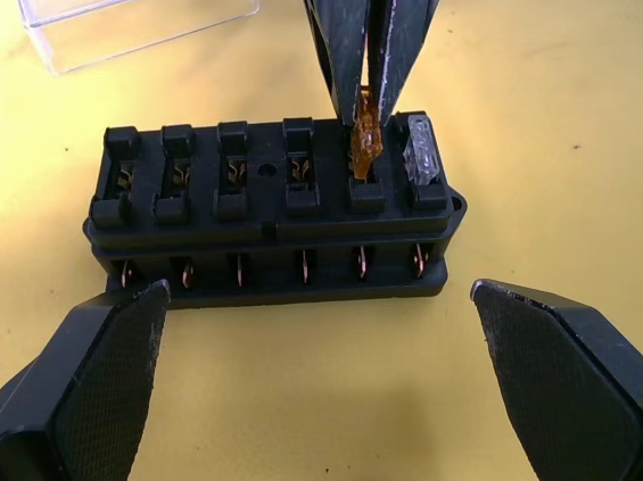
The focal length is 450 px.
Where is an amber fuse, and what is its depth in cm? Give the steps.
Position in the image: (364, 146)
Edge pixels: (367, 85), (367, 175)
Size in the image = 175 - 85 = 90 px
True size ≈ 2.3 cm
Depth = focal length · true size / size in the image = 450 · 2.3 / 90 = 11.5 cm
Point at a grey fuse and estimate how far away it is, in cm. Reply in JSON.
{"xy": [422, 160], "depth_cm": 11.7}
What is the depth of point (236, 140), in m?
0.127
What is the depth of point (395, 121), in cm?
12.8
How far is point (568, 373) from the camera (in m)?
0.068
